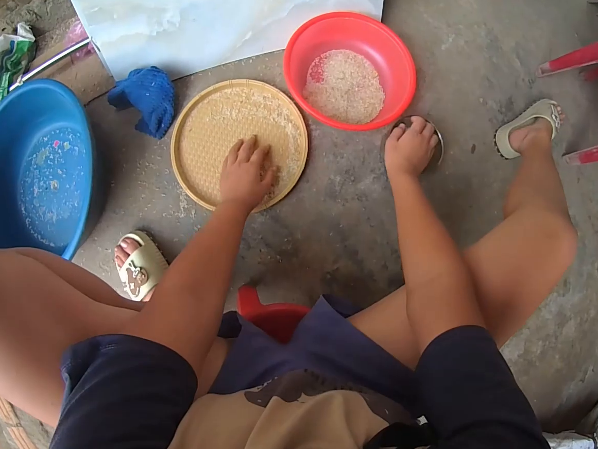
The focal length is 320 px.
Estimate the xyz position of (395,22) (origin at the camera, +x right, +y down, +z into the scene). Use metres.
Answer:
(0.225, -0.493, 0.633)

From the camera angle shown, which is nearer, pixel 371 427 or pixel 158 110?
pixel 371 427

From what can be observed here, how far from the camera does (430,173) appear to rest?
653 mm

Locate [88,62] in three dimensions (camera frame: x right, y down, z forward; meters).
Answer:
(-0.515, -0.375, 0.560)

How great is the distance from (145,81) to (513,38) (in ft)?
3.20

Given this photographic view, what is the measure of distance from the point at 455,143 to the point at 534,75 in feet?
1.34

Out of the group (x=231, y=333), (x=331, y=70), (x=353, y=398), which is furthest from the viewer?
(x=331, y=70)

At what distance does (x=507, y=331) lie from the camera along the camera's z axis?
0.32 meters

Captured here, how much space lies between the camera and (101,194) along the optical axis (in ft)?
1.89

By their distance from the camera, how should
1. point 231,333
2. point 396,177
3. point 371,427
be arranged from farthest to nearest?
point 396,177
point 231,333
point 371,427

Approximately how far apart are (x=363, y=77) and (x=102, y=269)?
0.71m

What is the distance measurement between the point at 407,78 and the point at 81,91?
73.1cm

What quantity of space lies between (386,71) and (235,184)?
15.55 inches

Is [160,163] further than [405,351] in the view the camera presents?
Yes

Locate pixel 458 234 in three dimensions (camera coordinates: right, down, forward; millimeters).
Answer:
(371, 25, 674)

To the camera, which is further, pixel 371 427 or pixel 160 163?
pixel 160 163

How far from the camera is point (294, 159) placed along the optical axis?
0.61 metres

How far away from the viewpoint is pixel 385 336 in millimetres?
374

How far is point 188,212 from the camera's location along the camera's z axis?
2.005ft

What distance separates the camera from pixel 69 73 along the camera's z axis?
559mm

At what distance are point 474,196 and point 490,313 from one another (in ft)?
1.38

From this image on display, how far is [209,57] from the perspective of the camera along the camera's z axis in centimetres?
57.8

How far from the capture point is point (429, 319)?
0.31 metres
